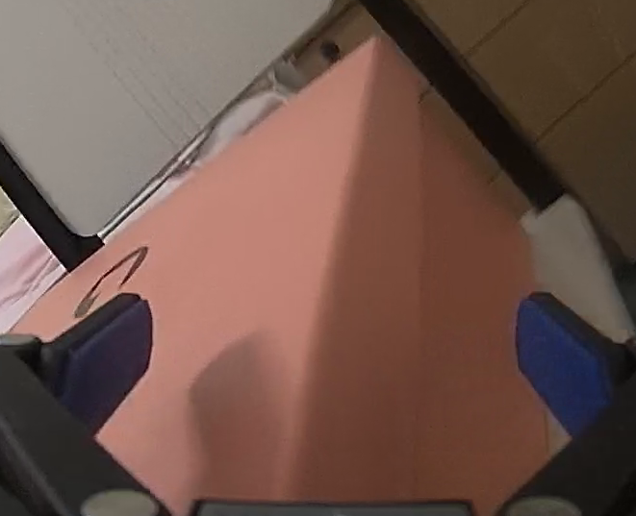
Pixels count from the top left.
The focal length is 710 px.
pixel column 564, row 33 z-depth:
81.8 cm
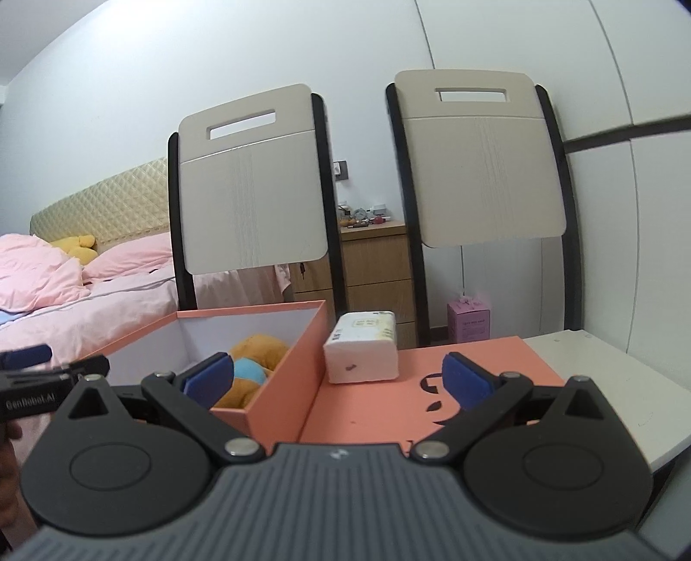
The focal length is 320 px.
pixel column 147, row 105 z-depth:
135.2 cm
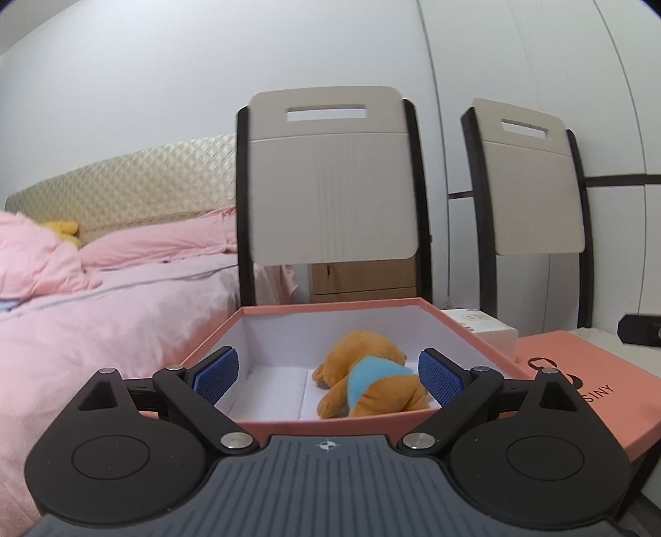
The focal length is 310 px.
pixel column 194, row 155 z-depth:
118.1 cm
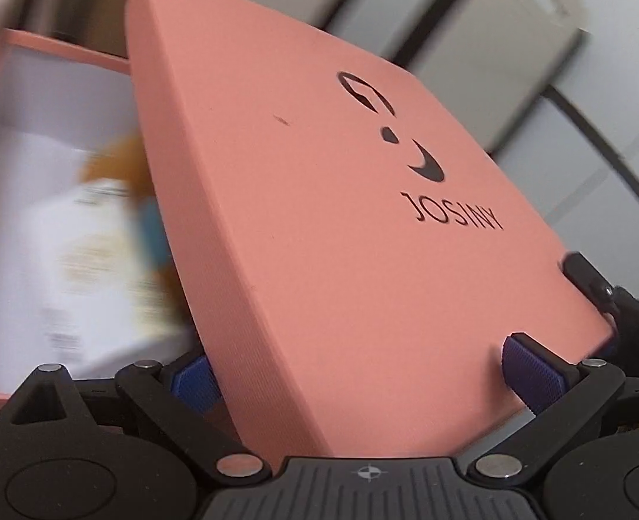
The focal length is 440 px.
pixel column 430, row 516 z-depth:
5.1 cm
